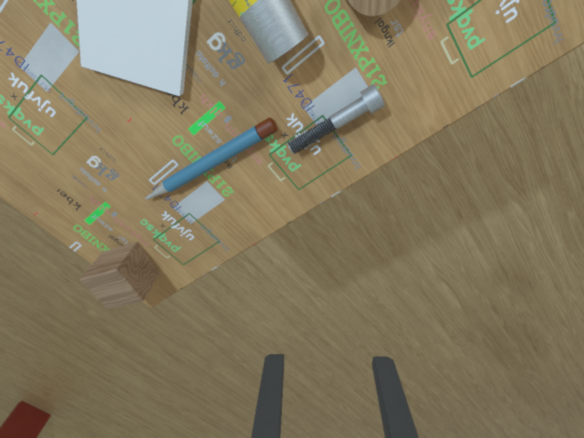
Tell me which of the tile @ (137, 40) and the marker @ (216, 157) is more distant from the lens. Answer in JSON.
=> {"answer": "marker"}
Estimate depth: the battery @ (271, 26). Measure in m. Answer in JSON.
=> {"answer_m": 0.206}
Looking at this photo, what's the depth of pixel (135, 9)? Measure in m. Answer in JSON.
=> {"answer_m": 0.227}
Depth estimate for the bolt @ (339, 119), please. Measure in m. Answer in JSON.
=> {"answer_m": 0.252}
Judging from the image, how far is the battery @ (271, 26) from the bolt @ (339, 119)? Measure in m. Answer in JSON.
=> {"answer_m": 0.080}
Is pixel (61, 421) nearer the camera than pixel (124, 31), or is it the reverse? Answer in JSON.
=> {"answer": "pixel (124, 31)"}
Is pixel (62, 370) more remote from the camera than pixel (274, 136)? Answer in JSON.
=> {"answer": true}
